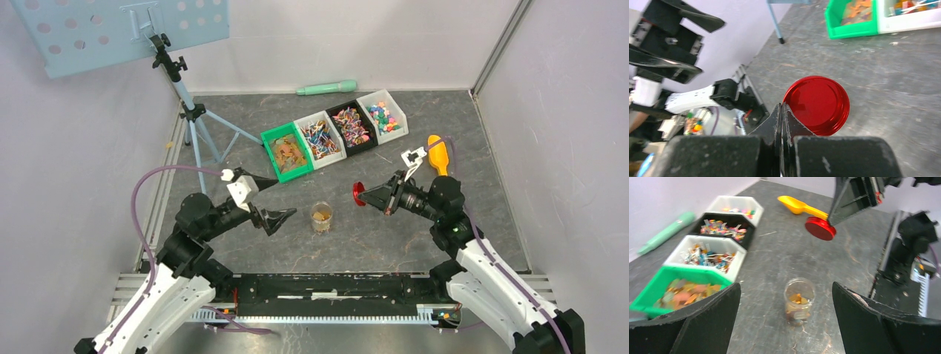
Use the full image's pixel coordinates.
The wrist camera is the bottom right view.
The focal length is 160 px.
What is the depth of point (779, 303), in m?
0.422
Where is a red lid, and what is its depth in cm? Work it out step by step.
Location: (820, 228)
Edge pixels: (806, 221), (834, 235)
Apparent size = √((834 − 806)² + (235 − 221)²) = 31 px
Physical size ≈ 5.9 cm
Distance = focal length × physical size / apparent size = 160 × 5.9 / 31 = 30.5 cm
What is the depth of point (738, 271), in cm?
46.1
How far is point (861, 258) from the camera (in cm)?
51.5
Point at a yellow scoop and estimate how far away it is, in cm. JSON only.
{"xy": [798, 206], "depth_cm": 64.1}
